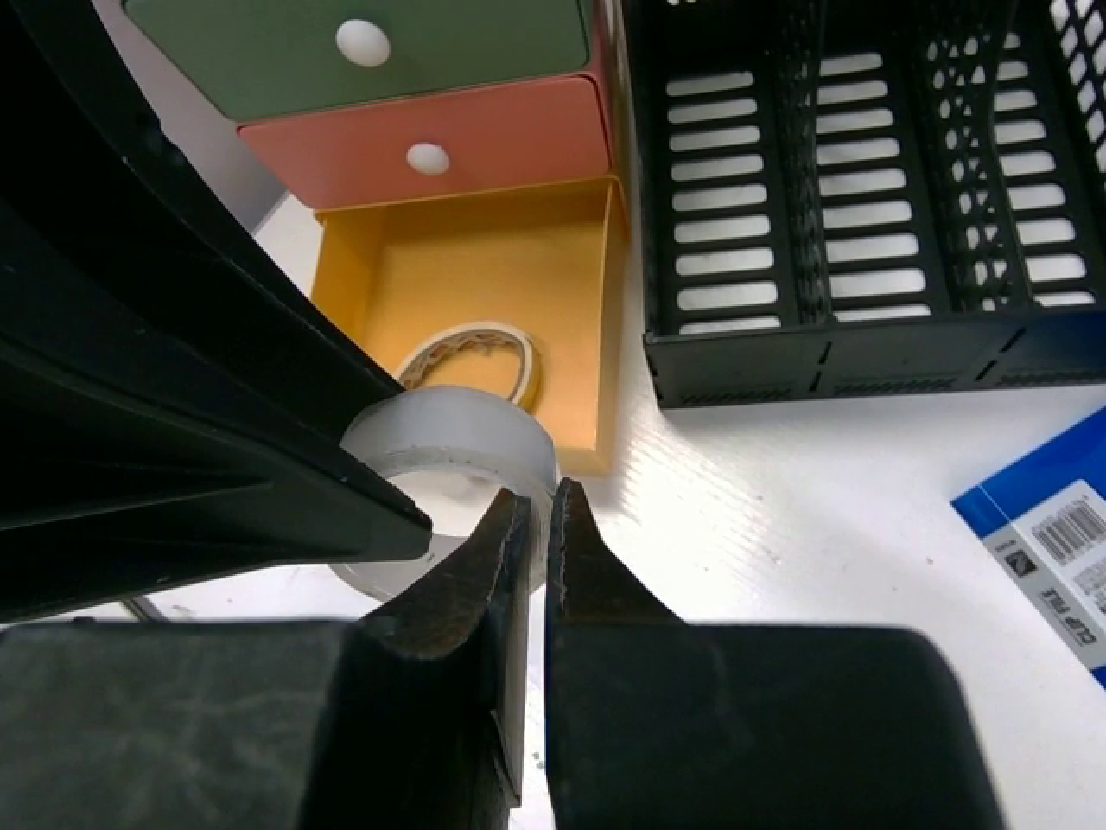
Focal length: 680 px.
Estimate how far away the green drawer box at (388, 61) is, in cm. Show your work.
Actual size ≈ 18.3 cm
Opposite edges: (173, 61), (586, 61)
Size in the image = 586 - 173 = 413 px
Distance = focal length · actual size / size in the image = 680 · 18.3 / 413 = 30.1 cm
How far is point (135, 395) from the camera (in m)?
0.086
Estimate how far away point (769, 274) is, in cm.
40.5
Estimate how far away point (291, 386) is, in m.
0.126
